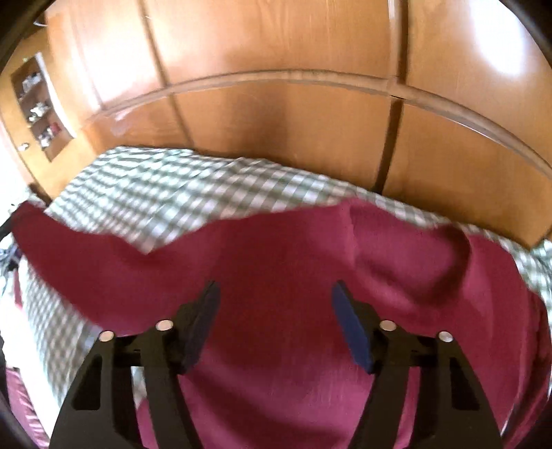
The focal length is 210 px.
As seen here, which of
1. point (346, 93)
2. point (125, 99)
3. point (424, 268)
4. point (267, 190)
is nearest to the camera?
point (424, 268)

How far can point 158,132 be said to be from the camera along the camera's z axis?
428mm

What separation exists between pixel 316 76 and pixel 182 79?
0.242 metres

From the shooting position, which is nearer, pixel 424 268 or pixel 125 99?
pixel 424 268

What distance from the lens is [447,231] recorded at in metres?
0.180

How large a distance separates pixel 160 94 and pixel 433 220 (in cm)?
53.9

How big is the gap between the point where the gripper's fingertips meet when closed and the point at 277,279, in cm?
6.9

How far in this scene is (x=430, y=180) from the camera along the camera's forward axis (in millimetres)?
249

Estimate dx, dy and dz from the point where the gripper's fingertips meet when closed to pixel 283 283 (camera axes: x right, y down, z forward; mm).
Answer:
(5, 12, 66)

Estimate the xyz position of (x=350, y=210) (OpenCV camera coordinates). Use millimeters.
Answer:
(80, -22, 224)

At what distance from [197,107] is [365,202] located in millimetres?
336

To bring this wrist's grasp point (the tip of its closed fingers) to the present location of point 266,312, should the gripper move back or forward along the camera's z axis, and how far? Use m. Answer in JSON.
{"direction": "forward", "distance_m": 0.046}

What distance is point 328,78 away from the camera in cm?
21.2

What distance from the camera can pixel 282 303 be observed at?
0.182m

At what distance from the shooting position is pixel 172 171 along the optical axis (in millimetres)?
355

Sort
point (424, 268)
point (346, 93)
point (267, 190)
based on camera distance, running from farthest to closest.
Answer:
point (267, 190) → point (346, 93) → point (424, 268)

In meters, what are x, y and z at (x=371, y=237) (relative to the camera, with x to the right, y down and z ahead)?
(0.099, 0.007, 0.210)

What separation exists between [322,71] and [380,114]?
0.091 m

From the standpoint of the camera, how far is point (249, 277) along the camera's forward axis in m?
0.201

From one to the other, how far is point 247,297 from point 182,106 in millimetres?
379

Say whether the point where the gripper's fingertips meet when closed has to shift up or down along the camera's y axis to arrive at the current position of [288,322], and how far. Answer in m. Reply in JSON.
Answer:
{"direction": "down", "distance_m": 0.041}

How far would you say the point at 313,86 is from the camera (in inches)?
9.03

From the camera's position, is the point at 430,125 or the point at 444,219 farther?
the point at 444,219

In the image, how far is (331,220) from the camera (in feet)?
0.727

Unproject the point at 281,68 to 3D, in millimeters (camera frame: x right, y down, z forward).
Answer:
(6, -216, 224)

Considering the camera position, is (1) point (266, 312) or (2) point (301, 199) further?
(2) point (301, 199)

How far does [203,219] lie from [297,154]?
184mm
